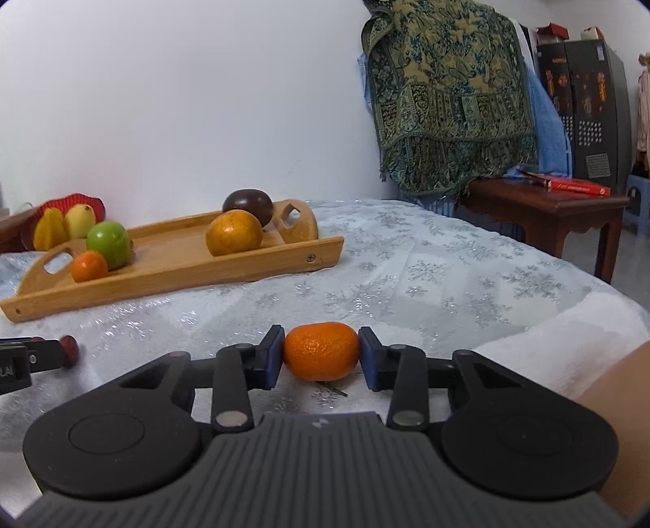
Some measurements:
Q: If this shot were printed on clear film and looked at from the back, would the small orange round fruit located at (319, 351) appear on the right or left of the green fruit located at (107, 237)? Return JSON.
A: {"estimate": "left"}
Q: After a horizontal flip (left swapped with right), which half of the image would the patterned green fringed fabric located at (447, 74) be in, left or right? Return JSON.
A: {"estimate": "left"}
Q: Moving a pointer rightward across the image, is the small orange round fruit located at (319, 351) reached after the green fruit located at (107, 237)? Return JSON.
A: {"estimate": "yes"}
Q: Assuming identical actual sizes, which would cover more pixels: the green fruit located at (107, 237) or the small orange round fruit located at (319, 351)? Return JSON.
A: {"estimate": "the small orange round fruit"}
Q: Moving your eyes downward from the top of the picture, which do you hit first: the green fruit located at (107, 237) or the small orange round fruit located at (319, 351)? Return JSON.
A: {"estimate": "the green fruit"}
